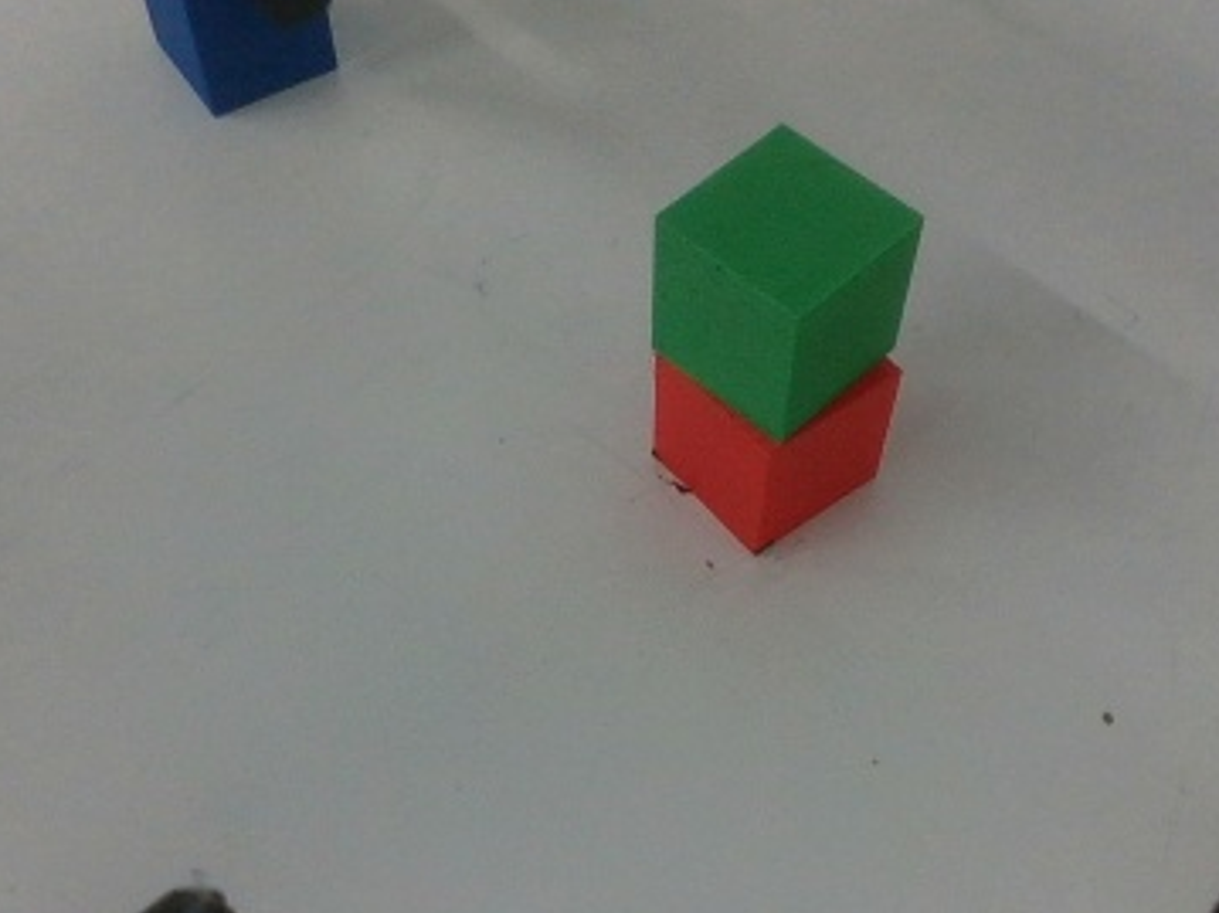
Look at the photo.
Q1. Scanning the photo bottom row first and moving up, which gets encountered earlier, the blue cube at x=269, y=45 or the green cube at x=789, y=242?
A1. the green cube

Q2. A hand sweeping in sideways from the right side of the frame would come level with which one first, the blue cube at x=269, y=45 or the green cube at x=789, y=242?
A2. the green cube

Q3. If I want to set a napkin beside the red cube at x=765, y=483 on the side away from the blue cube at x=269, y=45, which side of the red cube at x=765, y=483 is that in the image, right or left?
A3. right

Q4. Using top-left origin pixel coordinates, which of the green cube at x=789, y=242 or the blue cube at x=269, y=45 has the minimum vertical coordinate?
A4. the blue cube

